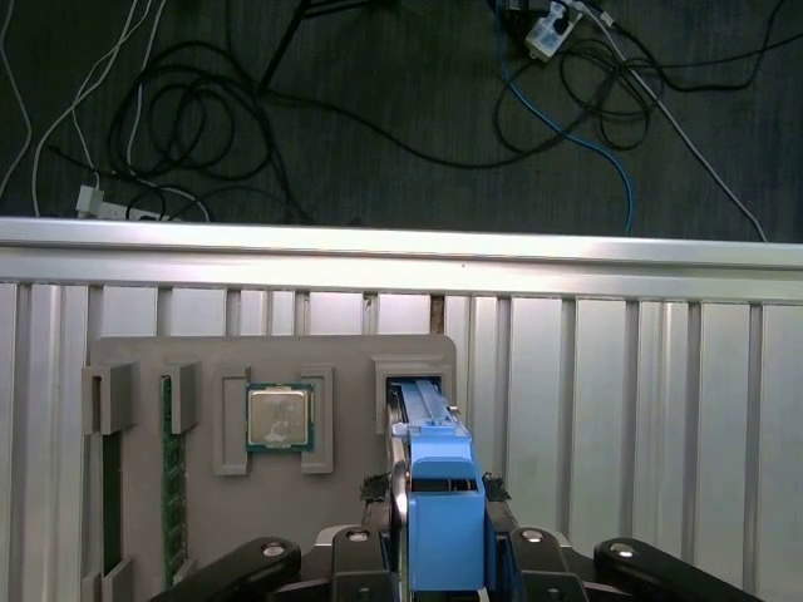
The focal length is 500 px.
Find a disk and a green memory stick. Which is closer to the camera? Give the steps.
Disk: at (420, 404), depth ≈ 19.6 cm
Green memory stick: at (171, 477), depth ≈ 26.0 cm
Compare the depths: 19.6 < 26.0
Closer: disk
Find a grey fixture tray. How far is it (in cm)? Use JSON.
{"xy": [252, 358], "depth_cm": 27.9}
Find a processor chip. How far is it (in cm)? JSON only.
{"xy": [277, 418], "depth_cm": 26.9}
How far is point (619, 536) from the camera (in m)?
0.299
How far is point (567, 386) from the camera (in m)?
0.299
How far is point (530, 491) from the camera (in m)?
0.297
